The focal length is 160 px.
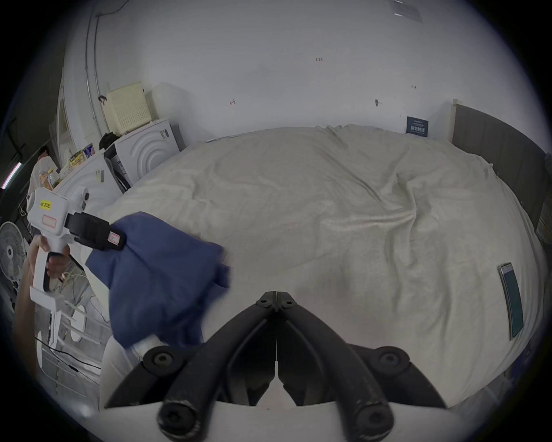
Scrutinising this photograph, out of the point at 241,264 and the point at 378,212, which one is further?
the point at 378,212

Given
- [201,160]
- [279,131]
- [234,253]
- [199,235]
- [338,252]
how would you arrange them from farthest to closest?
[279,131]
[201,160]
[199,235]
[234,253]
[338,252]

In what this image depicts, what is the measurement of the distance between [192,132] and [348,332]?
5.386ft

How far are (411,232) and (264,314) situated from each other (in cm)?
27.3

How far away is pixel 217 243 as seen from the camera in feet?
0.896

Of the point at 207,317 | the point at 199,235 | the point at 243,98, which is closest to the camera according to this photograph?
the point at 207,317

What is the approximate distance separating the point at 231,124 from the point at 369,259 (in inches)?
50.66

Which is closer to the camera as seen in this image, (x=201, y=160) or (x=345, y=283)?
(x=345, y=283)

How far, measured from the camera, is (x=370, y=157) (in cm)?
42.2

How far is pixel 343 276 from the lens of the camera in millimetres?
196

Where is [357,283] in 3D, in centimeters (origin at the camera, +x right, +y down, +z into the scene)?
(10.5, 8.0, 18.4)

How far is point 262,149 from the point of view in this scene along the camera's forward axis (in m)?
0.612

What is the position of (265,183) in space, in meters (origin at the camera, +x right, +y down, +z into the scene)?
(-0.025, -0.092, 0.392)

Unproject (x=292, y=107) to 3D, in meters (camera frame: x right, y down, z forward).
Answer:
(0.110, -0.743, 0.903)

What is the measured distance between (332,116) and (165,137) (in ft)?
4.242

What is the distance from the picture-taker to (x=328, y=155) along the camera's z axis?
464mm

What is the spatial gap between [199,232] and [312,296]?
0.780 feet

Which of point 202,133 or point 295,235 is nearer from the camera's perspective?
point 295,235

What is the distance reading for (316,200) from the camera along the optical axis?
31.4cm

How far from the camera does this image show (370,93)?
684 mm

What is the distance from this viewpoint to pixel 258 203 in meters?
0.336

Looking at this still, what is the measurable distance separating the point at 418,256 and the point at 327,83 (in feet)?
3.456

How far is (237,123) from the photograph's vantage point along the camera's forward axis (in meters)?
1.074
